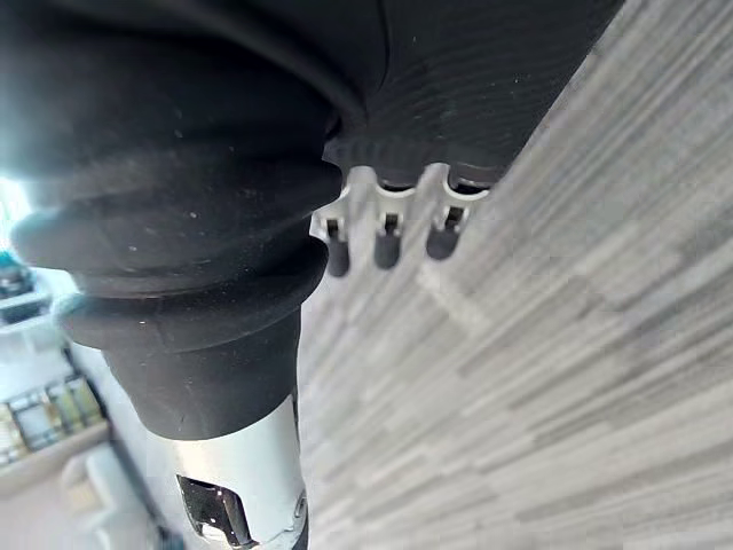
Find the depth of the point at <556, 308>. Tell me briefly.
The depth is 54.3 centimetres.
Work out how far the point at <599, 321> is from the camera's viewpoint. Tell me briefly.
Roughly 50.7 centimetres from the viewpoint.
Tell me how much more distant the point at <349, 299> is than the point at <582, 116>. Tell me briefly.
About 43.4 centimetres further away.
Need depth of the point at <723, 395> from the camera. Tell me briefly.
I'd estimate 43.5 centimetres.
